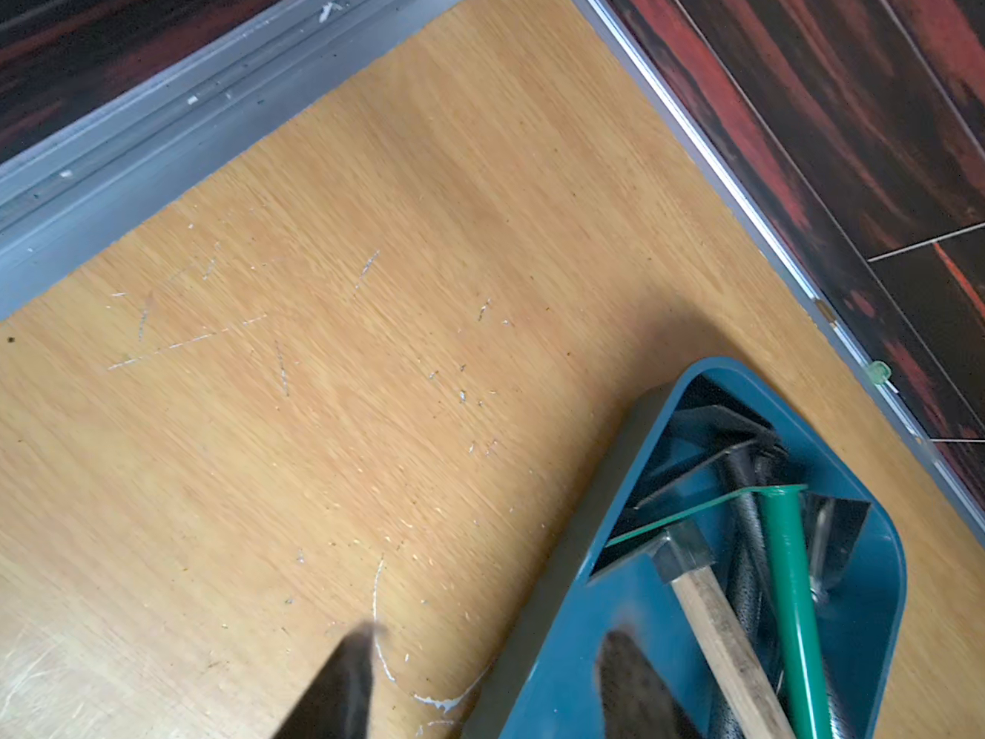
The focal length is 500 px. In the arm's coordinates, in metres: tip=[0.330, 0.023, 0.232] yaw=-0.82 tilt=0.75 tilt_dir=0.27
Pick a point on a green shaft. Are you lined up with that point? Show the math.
Green shaft: at (777, 496)
Where the gripper would land, going straight down: (321, 528)
Offset right in the image ≈ 0.275 m
Offset up in the image ≈ 0.015 m
Image right, in the arm's axes = (cos(yaw), sin(yaw)) = (cos(-0.82), sin(-0.82)) = (0.682, -0.731)
Image up, in the arm's axes = (-sin(yaw), cos(yaw)) = (0.731, 0.682)
Move = offset right × image right + offset up × image up = 0.275 × (0.682, -0.731) + 0.015 × (0.731, 0.682) = (0.199, -0.191) m
New position = tip + move = (0.330, 0.023) + (0.199, -0.191) = (0.529, -0.168) m
Length of the move = √(0.199² + (-0.191)²) = 0.276 m
Lined up (within 0.02 m)? 0.276 ≥ 0.02, so no
